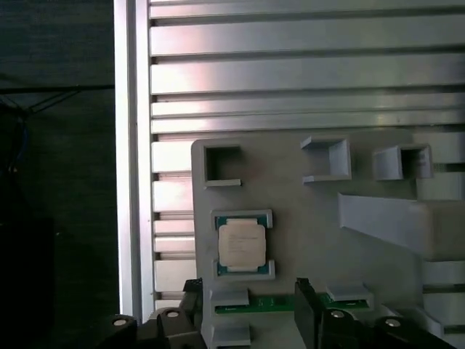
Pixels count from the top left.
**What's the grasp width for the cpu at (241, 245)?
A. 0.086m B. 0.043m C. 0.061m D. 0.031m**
B.

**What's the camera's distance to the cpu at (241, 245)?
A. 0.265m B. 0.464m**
A.

